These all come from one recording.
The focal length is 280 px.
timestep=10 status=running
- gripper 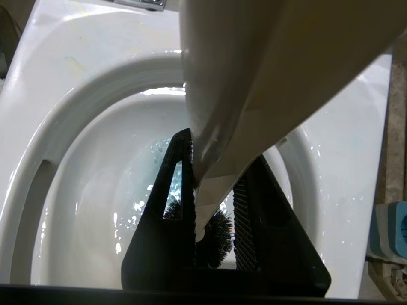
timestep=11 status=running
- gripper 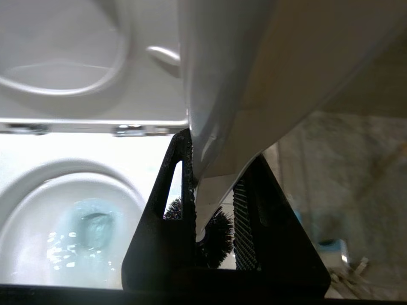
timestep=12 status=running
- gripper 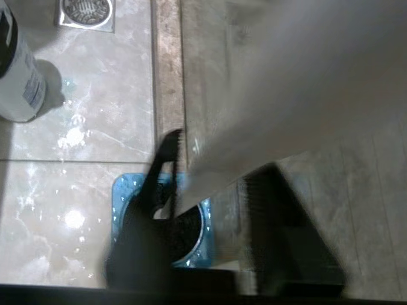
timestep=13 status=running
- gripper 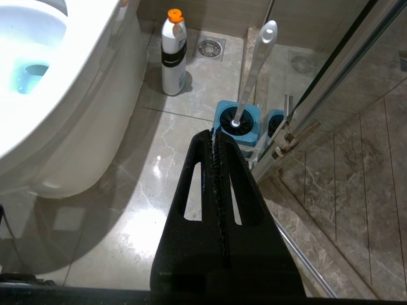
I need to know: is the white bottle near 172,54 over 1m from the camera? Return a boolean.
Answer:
false
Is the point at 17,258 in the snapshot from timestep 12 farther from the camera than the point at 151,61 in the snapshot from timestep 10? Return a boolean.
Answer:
true
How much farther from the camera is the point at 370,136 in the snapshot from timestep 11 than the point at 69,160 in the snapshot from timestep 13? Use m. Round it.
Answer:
0.48m
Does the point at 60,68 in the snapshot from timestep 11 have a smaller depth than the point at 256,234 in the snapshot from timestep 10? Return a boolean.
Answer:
false
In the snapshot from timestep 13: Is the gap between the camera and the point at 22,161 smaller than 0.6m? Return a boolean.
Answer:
true
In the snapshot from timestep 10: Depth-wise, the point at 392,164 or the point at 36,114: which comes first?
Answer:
the point at 36,114
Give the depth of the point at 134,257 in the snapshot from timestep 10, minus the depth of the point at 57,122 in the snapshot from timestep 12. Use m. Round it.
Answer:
-0.35m
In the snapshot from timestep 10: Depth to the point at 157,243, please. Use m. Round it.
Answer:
0.07m
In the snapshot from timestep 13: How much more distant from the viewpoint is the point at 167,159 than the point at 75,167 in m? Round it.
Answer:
0.17m
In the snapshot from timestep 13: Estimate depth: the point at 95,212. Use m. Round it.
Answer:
0.68m
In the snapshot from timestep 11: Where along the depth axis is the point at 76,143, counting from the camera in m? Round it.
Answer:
0.48m
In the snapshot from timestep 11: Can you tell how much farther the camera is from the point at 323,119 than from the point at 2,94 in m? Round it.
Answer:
0.67m
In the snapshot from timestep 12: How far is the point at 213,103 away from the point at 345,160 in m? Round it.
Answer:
0.30m
